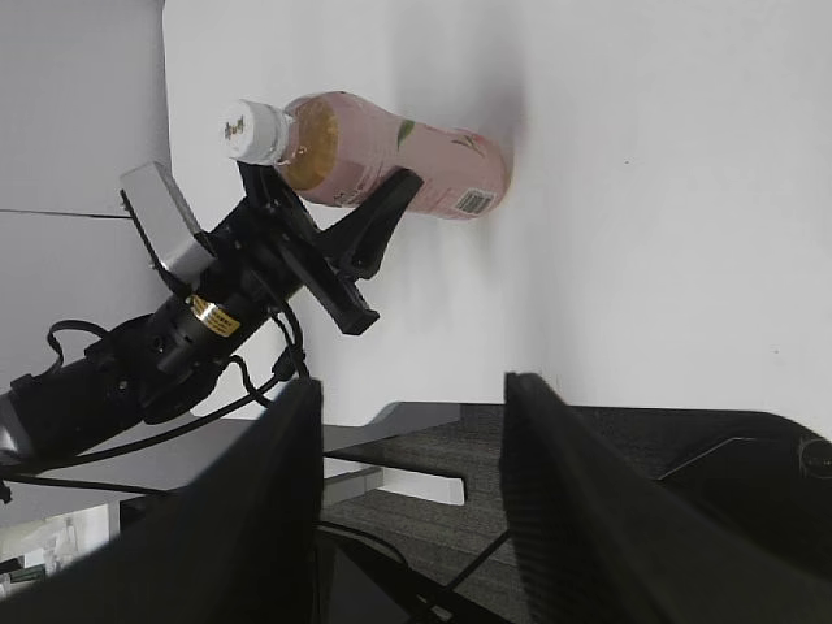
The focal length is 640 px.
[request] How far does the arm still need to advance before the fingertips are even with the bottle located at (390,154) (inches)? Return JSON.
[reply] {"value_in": 10.7}
